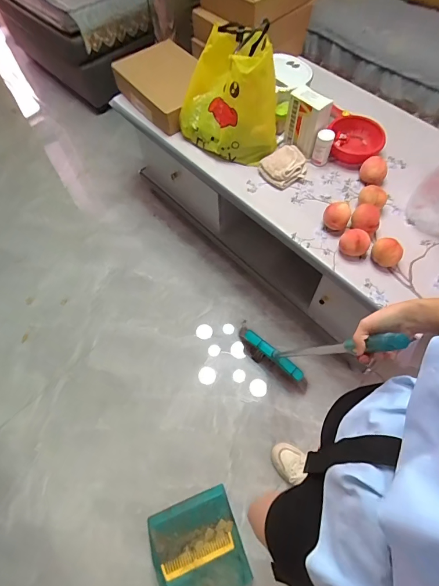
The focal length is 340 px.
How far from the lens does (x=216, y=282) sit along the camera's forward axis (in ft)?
4.67

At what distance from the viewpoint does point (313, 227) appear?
970 millimetres

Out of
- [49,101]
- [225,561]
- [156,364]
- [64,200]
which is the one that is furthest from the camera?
[49,101]

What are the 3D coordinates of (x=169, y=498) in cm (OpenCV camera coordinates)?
(-16.0, 66.0, 110.0)

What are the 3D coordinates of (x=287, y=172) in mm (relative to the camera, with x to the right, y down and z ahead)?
(204, -363, 1031)

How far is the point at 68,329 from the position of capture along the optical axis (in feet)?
4.63

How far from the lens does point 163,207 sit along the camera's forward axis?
61.40 inches

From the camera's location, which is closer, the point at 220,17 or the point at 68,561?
the point at 68,561

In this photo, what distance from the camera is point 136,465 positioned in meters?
1.09

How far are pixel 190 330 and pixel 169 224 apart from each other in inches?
19.62

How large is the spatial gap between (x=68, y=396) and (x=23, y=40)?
1969 mm

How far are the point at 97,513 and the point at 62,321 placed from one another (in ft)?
2.36

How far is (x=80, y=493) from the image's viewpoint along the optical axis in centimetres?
110.2

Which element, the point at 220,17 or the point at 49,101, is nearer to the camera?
the point at 220,17

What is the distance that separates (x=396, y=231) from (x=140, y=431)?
3.280 feet

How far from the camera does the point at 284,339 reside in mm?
1318

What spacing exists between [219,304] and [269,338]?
238 mm

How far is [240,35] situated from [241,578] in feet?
4.93

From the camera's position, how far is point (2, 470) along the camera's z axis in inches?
45.20

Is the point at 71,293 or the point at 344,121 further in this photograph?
the point at 71,293

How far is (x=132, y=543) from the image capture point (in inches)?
41.26

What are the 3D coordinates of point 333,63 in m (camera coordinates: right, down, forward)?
(0.517, -1.041, 1.551)

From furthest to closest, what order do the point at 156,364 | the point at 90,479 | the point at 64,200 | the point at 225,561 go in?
the point at 64,200 → the point at 156,364 → the point at 90,479 → the point at 225,561
